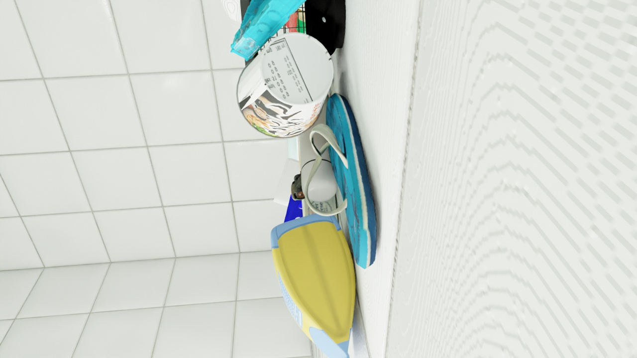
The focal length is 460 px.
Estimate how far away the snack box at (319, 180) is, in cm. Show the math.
Edge pixels: (317, 135), (325, 213)
Physical size parallel to the image plane ~ 14.5 cm
Size in pixels = sqrt((325 - 317)**2 + (213 - 135)**2) = 78 px
Distance = focal length * physical size / size in pixels = 460 * 14.5 / 78 = 85.5 cm
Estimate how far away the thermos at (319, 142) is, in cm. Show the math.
Edge pixels: (322, 106), (322, 202)
Physical size parallel to the image plane ~ 14.9 cm
Size in pixels = 202 - 106 = 96 px
Distance = focal length * physical size / size in pixels = 460 * 14.9 / 96 = 71.4 cm
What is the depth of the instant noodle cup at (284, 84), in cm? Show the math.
Edge pixels: (286, 33), (286, 137)
Physical size parallel to the image plane ~ 13.3 cm
Size in pixels = 137 - 33 = 104 px
Distance = focal length * physical size / size in pixels = 460 * 13.3 / 104 = 58.8 cm
